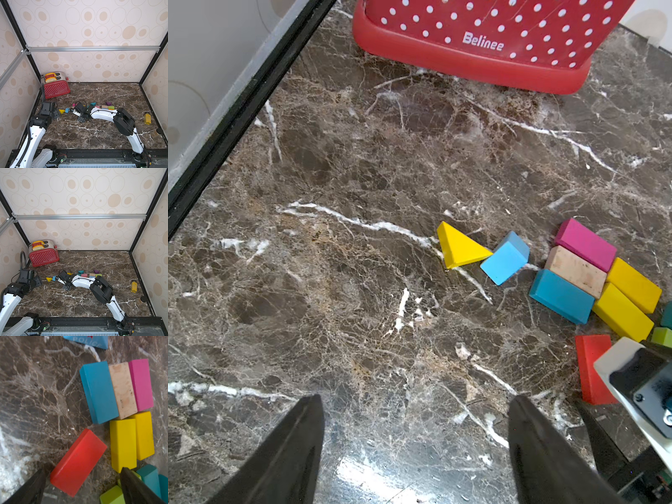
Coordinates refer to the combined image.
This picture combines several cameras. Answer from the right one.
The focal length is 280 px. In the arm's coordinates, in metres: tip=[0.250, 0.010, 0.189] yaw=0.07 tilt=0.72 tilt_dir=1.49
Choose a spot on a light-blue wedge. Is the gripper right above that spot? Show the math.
Light-blue wedge: pixel (506, 259)
Spot straight below the gripper: (388, 356)
Gap right in the image ~ 0.117 m
Gap up in the image ~ 0.088 m
Image right, in the arm's axes = (cos(yaw), sin(yaw)) = (cos(0.07), sin(0.07)) = (0.998, 0.070)
Image up, in the arm's axes = (-sin(yaw), cos(yaw)) = (-0.070, 0.998)
Move = gap right * image right + gap up * image up = 0.117 * (0.998, 0.070) + 0.088 * (-0.070, 0.998) = (0.111, 0.096) m
New position = tip + move = (0.250, 0.010) + (0.111, 0.096) = (0.361, 0.106) m
Length of the move = sqrt(0.111**2 + 0.096**2) = 0.147 m
Lined up (within 0.02 m)? 0.147 >= 0.02, so no
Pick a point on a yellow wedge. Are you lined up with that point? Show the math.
Yellow wedge: pixel (460, 249)
Spot straight below the gripper: (388, 356)
Gap right in the image ~ 0.066 m
Gap up in the image ~ 0.093 m
Image right, in the arm's axes = (cos(yaw), sin(yaw)) = (cos(0.07), sin(0.07)) = (0.998, 0.070)
Image up, in the arm's axes = (-sin(yaw), cos(yaw)) = (-0.070, 0.998)
Move = gap right * image right + gap up * image up = 0.066 * (0.998, 0.070) + 0.093 * (-0.070, 0.998) = (0.059, 0.097) m
New position = tip + move = (0.250, 0.010) + (0.059, 0.097) = (0.309, 0.107) m
Length of the move = sqrt(0.059**2 + 0.097**2) = 0.114 m
Lined up (within 0.02 m)? 0.114 >= 0.02, so no
